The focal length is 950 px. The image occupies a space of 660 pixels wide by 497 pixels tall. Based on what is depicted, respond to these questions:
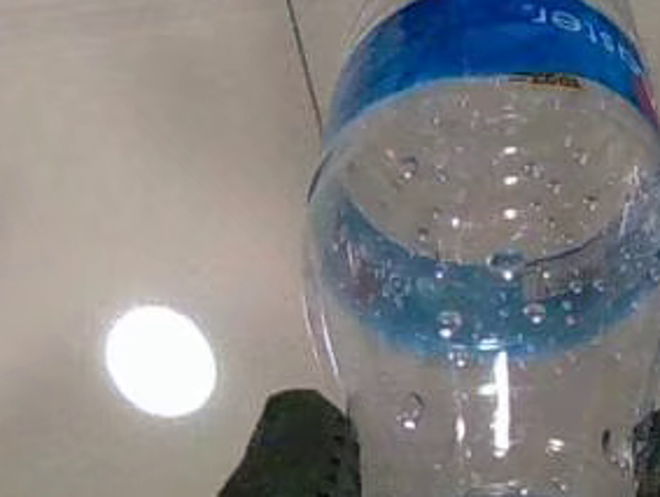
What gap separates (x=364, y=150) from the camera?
0.116 meters

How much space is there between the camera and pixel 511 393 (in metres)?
0.088

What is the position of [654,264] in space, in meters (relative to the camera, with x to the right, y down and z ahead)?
(0.038, 0.002, 0.107)

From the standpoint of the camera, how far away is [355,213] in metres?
0.113

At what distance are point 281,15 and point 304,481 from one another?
0.722 m

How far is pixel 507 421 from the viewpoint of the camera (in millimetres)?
86

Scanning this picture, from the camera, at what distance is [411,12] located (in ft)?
0.420

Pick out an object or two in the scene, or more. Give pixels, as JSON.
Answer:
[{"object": "clear water bottle", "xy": [493, 302]}]

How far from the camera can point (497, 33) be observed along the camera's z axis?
0.389 feet

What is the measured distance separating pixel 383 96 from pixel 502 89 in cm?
1.5

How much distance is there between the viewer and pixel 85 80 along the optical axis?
0.753m

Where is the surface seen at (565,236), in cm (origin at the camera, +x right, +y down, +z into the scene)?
(2.6, -0.1, 10.3)

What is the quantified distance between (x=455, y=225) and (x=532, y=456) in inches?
1.18

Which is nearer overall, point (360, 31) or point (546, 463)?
point (546, 463)

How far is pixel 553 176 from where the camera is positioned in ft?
0.353
